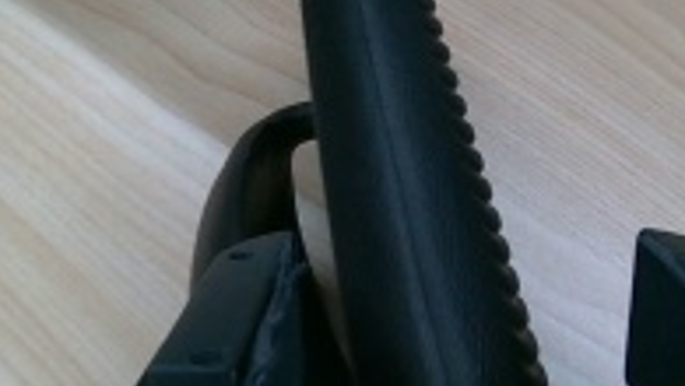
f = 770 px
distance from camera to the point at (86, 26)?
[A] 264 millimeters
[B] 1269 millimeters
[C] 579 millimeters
A
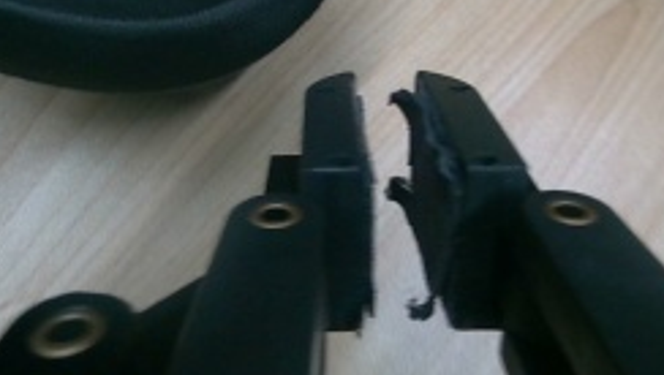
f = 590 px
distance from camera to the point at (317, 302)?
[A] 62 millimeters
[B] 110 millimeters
A
